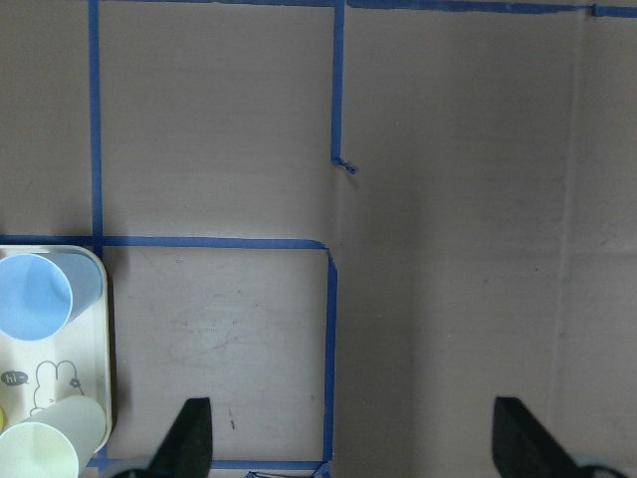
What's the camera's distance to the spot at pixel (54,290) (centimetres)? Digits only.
47.1
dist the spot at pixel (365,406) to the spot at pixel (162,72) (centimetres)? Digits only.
40.1
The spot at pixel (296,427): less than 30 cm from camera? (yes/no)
no
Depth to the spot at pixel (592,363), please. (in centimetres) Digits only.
49.3
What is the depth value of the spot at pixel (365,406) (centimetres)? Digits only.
49.2
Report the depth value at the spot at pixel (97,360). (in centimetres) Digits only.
48.3
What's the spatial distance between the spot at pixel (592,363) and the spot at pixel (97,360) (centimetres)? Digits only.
52.5
